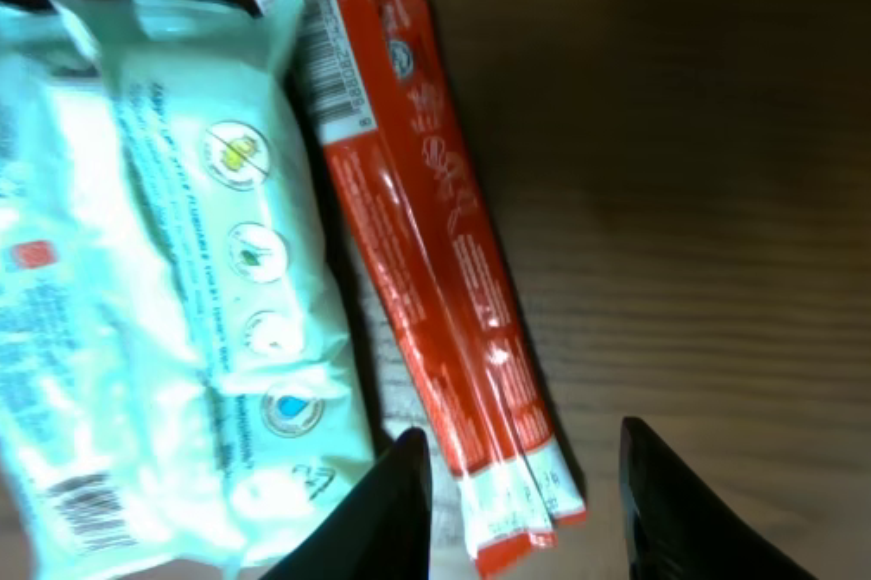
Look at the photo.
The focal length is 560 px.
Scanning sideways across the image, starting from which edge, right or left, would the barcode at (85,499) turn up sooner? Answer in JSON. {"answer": "left"}
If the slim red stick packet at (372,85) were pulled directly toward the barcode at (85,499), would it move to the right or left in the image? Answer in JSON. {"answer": "left"}
